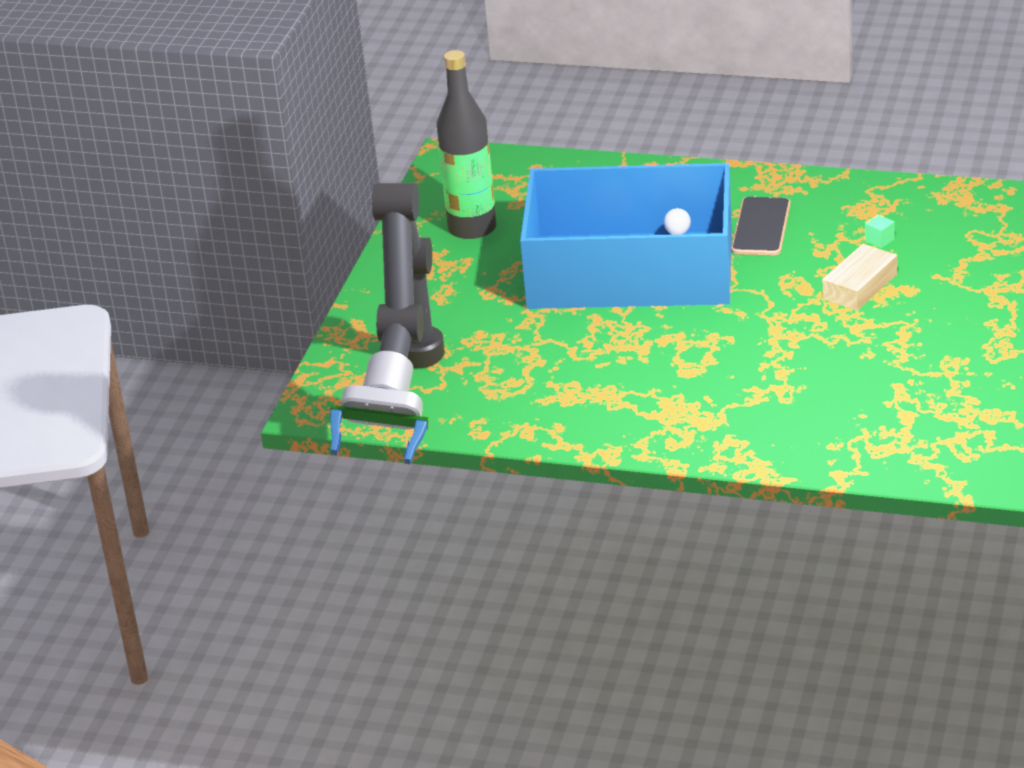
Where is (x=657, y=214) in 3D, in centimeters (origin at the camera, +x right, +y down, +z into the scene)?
(22.1, -25.8, 417.7)

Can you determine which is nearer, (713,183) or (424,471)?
(713,183)

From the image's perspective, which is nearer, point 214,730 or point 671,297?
point 671,297

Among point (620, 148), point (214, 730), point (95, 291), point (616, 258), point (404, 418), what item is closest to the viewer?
point (404, 418)

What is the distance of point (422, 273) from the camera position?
387.7 centimetres

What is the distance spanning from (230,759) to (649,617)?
0.713m

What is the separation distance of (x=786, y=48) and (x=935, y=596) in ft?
5.568

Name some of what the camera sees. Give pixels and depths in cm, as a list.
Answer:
- phone (761,226): 417.8 cm
- cube (879,231): 410.4 cm

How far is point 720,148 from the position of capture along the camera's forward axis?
18.346 ft

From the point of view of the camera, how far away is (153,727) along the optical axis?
4.311 m

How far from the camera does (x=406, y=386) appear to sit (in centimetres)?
369.0

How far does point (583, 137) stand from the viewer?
5.671m

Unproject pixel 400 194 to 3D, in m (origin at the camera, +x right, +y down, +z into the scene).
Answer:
(-0.152, -0.259, 3.753)

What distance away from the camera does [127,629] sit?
14.199 feet

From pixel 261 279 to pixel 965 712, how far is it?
1.535 meters

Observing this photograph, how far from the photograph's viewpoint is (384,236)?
376.5 centimetres

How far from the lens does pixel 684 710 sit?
13.929 ft

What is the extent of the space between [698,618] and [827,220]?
2.265 ft
